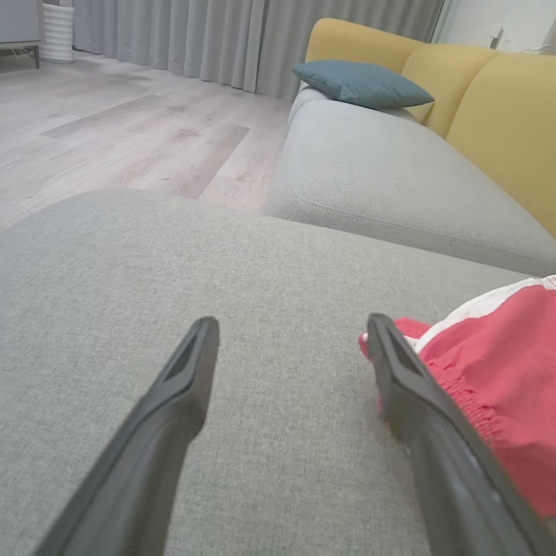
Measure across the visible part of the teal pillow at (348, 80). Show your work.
Real size: about 65.1 cm
Opposite edges: (293, 67), (432, 100)
Size in the image = sqrt((432 - 293)^2 + (100 - 67)^2) = 143 px
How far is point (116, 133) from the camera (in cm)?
166.9
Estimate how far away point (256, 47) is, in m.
3.204
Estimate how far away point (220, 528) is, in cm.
16.6
